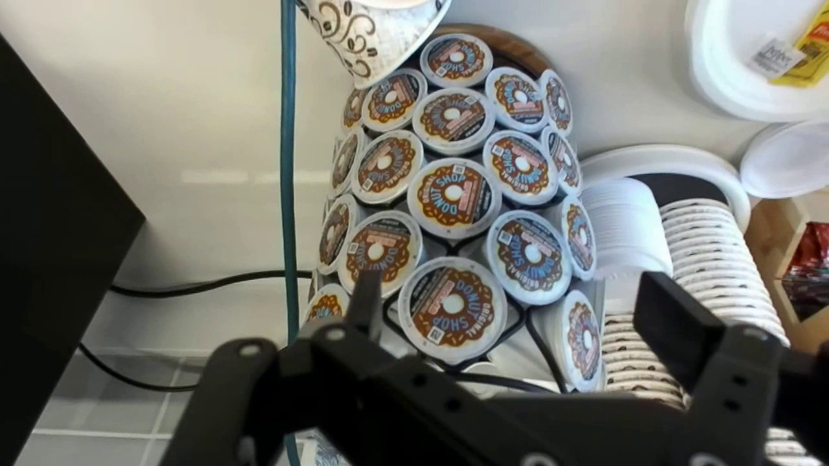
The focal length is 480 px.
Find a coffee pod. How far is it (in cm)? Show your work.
Pixel: (453, 298)
Endpoints: (415, 271), (490, 347)
Size in pixels = sqrt((490 - 415)^2 + (347 - 271)^2) = 107 px
Real size: about 5.0 cm
Depth = focal length * real size / size in pixels = 480 * 5.0 / 107 = 22.4 cm
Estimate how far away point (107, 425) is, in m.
0.62
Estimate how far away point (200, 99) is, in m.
0.43
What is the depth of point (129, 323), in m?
0.67
